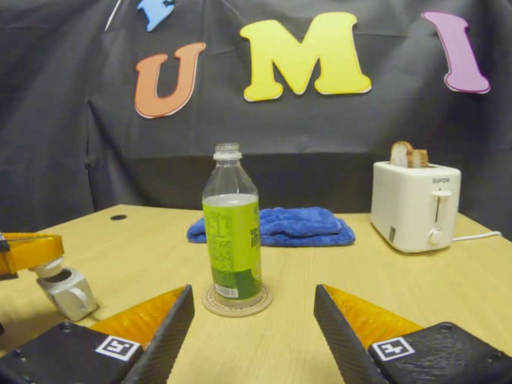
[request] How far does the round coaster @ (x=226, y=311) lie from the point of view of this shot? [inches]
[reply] 10 inches
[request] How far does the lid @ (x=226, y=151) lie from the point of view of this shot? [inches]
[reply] 10 inches
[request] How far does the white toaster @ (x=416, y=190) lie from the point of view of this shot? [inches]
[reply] 13 inches
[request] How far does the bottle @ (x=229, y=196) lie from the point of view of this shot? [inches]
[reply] 9 inches
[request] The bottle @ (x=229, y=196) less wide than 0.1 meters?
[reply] Yep
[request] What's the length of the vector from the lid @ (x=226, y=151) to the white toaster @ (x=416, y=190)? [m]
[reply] 0.29 meters
